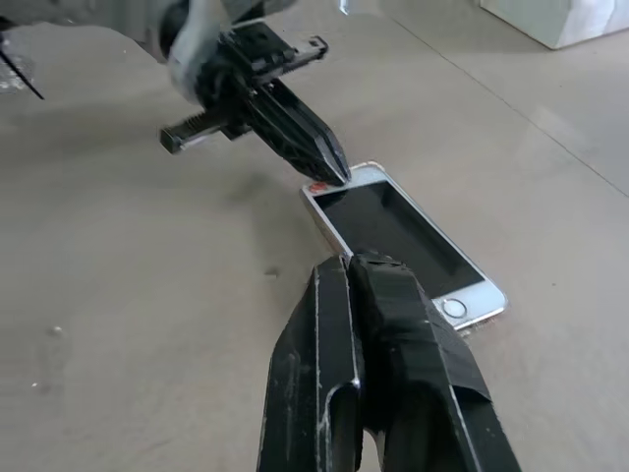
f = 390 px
**Question:** From the camera's point of view, is the surface at column 464, row 284 or the surface at column 614, row 212 farther away?
**Answer:** surface at column 614, row 212

**Question:** From where this photo was taken, how far away is the surface at column 100, row 400? Use inches.
**Answer:** 7

**Question:** How far is the surface at column 221, row 325 from me, looking through this camera? Use inches.
**Answer:** 8

**Question:** The surface at column 233, row 208 is it farther from camera than the surface at column 619, row 301? Write 1 for yes and 0 for no.
**Answer:** 1

**Question:** The surface at column 542, row 289 is how far from the camera? Use inches.
**Answer:** 8

**Question:** What is the distance between the surface at column 221, row 325 and the surface at column 542, row 289, measured point to point? Use inches.
**Answer:** 6

**Question:** Not the pixel distance, the real one: how far is the surface at column 464, row 284 from the surface at column 614, row 212? Use inches.
**Answer:** 4

